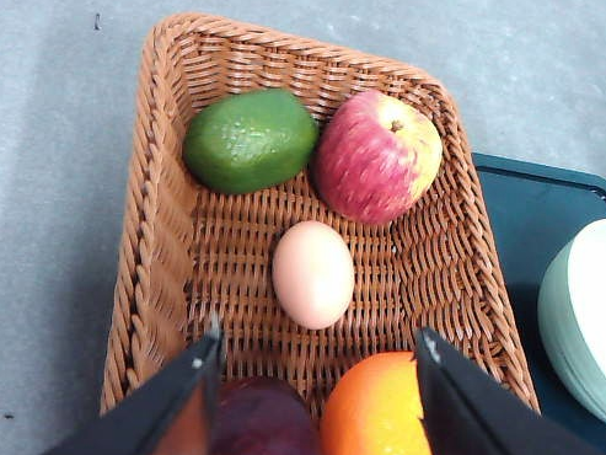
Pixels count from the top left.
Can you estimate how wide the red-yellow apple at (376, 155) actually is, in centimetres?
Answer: 6.8 cm, roughly.
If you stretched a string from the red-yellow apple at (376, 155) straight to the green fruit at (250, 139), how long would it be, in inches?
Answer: Around 2.7 in, point to point.
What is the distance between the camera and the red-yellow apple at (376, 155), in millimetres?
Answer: It's 299 mm away.
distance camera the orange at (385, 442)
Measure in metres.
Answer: The orange at (385, 442) sits about 0.231 m away.
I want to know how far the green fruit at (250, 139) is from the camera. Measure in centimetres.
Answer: Roughly 29.1 cm from the viewpoint.
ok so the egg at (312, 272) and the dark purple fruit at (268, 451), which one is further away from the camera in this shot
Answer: Looks like the egg.
